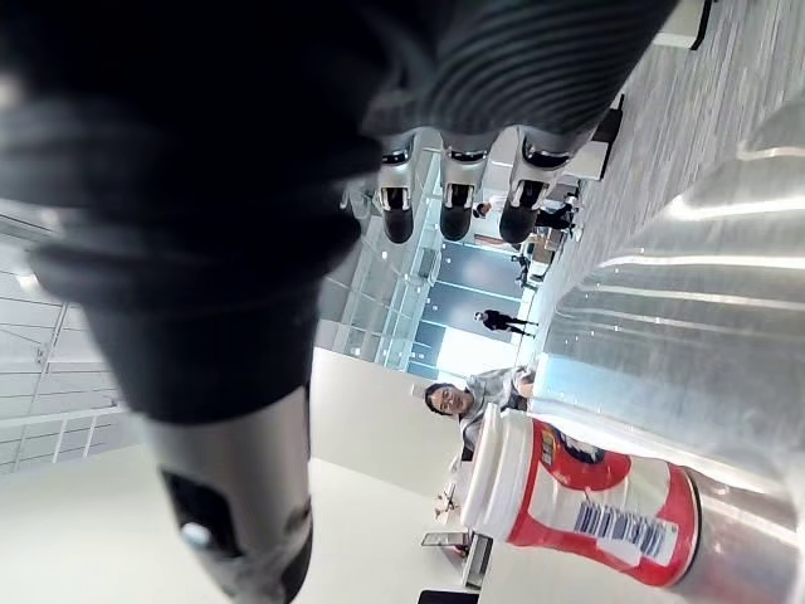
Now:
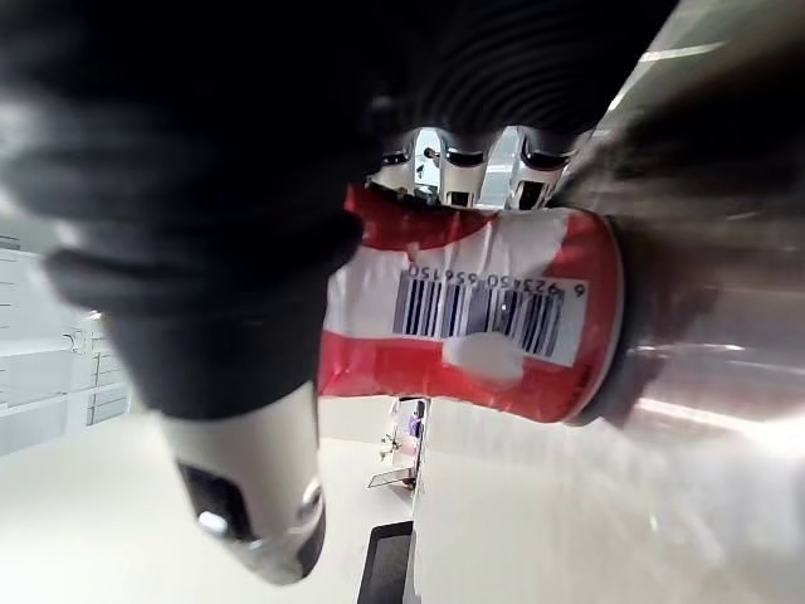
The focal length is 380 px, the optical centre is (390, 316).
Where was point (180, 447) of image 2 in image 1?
on the gripper
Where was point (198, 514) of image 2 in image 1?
on the gripper
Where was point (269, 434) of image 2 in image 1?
on the gripper
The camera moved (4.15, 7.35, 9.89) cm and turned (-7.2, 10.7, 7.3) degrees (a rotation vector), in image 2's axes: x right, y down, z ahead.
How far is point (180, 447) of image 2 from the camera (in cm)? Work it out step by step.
Same point in image 1: it moves with the camera, so can't triangulate
Estimated depth ≈ 6.6 cm
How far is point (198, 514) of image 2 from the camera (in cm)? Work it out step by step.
Same point in image 1: it moves with the camera, so can't triangulate
Estimated depth ≈ 7.3 cm
